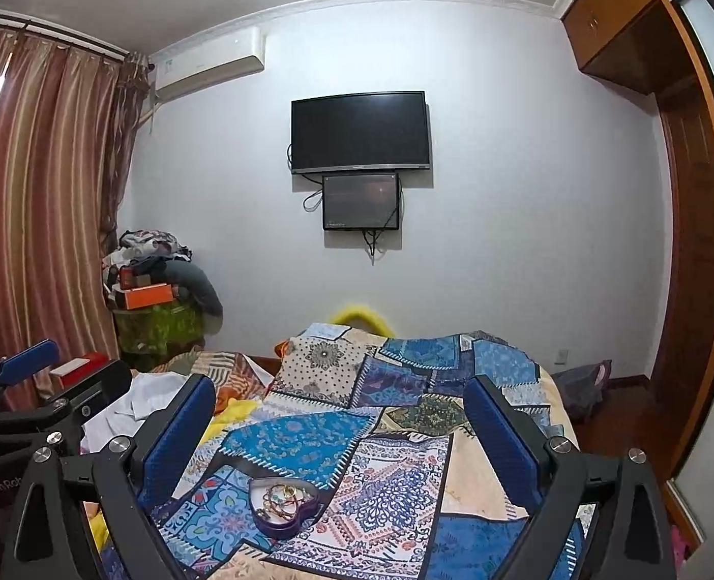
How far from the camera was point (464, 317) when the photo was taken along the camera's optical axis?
165.2 centimetres

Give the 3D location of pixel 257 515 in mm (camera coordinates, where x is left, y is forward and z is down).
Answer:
(123, 314, 292)

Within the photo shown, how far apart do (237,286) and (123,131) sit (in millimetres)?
1483

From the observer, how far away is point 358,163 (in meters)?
1.526

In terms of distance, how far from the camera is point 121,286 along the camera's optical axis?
1.437 metres

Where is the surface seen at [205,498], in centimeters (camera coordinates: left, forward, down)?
(22.6, 36.1, 32.1)

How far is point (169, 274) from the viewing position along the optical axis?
1536mm

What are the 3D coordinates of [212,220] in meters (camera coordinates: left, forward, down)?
(0.895, 1.789, -0.437)

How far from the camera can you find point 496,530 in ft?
0.885

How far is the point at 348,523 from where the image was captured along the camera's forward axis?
0.306 metres

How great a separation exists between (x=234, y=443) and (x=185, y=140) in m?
2.016

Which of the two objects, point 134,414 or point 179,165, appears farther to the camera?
point 179,165

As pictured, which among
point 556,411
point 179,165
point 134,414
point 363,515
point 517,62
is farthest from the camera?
point 179,165

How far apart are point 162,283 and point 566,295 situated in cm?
225.9

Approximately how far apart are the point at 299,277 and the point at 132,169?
1.626 metres

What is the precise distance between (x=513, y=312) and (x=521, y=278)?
0.191m

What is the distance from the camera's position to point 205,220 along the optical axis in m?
1.798

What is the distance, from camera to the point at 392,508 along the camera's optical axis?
1.078ft

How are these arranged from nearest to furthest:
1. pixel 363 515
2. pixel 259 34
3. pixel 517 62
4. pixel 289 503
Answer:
1. pixel 363 515
2. pixel 289 503
3. pixel 517 62
4. pixel 259 34

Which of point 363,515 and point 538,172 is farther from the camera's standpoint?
point 538,172

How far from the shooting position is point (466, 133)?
146.4 centimetres

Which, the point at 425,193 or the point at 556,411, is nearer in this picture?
the point at 556,411

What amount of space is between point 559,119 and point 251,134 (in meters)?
1.835
